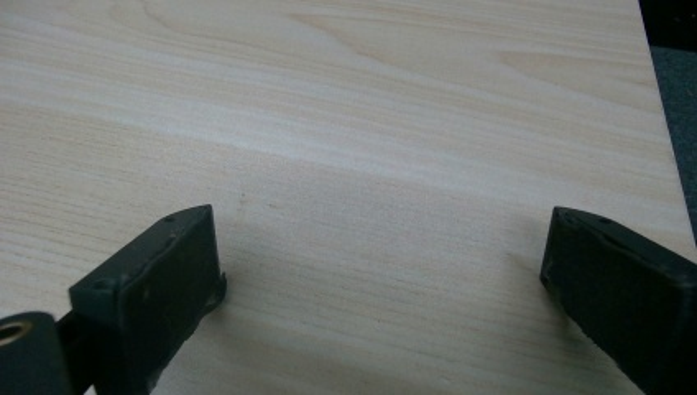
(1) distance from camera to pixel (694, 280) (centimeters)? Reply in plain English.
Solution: The z-distance from the camera to pixel (694, 280) is 5.6 centimeters.
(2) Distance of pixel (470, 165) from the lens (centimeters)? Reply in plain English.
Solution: The estimated depth of pixel (470, 165) from the camera is 11.9 centimeters.
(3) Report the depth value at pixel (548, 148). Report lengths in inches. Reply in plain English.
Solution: Pixel (548, 148) sits 4.8 inches from the camera.
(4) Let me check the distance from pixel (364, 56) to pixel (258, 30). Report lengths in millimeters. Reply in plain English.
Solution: Pixel (258, 30) lies at a distance from pixel (364, 56) of about 45 millimeters.
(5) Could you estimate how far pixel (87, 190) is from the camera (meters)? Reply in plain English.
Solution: The depth of pixel (87, 190) is 0.115 meters.
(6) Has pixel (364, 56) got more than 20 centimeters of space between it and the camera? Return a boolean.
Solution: False
